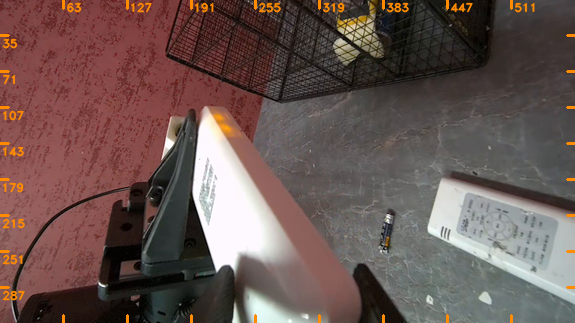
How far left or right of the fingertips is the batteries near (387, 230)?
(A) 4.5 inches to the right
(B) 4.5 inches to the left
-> (A) 4.5 inches to the right
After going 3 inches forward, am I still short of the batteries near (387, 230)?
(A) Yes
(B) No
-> (A) Yes
